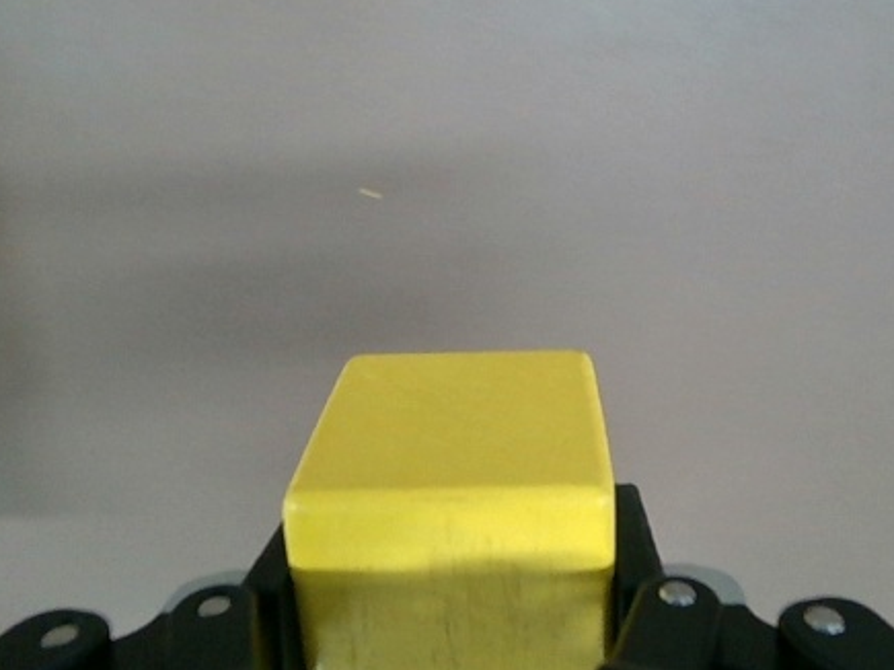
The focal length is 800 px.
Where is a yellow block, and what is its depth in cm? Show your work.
Position in the image: (449, 533)
Opposite edges: (286, 537), (613, 537)
Apparent size = 613 − 286 = 327 px
Actual size ≈ 4.9 cm
Depth = focal length × actual size / apparent size = 800 × 4.9 / 327 = 12.0 cm
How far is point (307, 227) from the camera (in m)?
0.54
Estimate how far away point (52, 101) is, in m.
0.53
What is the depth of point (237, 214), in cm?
53.9
